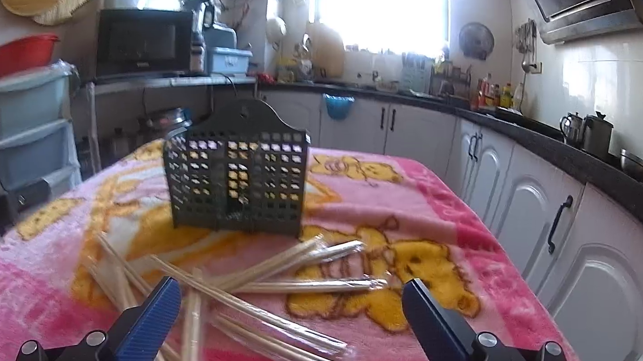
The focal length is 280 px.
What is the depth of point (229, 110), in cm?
35.1
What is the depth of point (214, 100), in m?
1.810
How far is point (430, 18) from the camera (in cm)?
160.2
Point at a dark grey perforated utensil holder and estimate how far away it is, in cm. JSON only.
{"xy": [237, 176], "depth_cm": 31.9}
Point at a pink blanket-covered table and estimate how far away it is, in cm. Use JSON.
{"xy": [442, 225], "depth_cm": 35.6}
